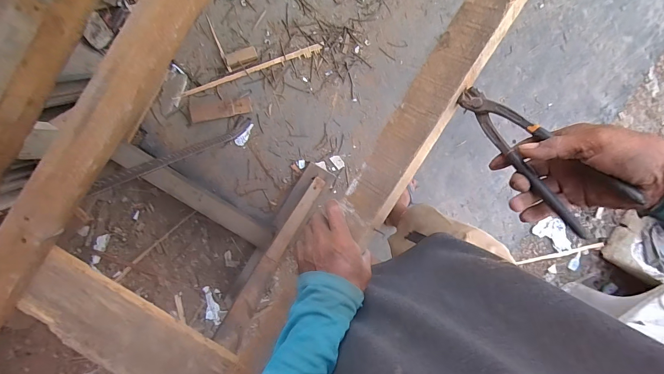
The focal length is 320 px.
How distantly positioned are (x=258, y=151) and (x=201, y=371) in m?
0.796

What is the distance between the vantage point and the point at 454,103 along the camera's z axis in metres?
0.428

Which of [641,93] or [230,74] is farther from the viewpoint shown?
[641,93]

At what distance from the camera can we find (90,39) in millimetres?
1115

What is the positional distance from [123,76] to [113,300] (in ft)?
1.121

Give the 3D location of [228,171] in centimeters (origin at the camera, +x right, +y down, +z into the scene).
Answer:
(-38.3, -5.7, 119.7)

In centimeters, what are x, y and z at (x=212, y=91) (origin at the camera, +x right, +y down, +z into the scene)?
(-43.3, -34.5, 117.1)

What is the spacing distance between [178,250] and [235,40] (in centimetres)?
81.7

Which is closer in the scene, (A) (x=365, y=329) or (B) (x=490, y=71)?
(A) (x=365, y=329)

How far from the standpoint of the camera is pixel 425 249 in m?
0.532

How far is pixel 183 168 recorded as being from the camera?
1.209 meters

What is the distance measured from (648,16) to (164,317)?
6.110 ft

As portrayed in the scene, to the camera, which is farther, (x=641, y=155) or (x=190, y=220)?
(x=190, y=220)

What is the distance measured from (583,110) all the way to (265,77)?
1212 mm

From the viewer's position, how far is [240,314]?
0.691 metres

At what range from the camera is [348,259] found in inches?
16.64

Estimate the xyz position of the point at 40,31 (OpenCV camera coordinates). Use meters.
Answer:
(-0.353, -0.188, 0.392)

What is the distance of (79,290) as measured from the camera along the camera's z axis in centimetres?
51.4

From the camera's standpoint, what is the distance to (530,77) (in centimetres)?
122.6

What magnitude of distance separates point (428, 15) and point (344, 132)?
1.689 feet

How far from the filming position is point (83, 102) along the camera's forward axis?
0.420 m

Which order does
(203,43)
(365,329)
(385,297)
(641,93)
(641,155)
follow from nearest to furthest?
(641,155) → (365,329) → (385,297) → (203,43) → (641,93)

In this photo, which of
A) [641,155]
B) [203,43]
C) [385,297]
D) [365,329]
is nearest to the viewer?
[641,155]
